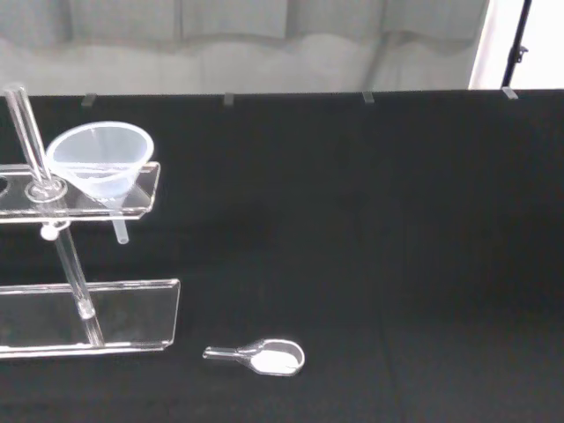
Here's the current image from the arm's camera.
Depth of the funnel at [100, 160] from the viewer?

It's roughly 50.7 cm from the lens.

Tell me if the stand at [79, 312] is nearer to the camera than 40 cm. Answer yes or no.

no

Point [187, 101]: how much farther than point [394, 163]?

My estimate is 14.7 cm.

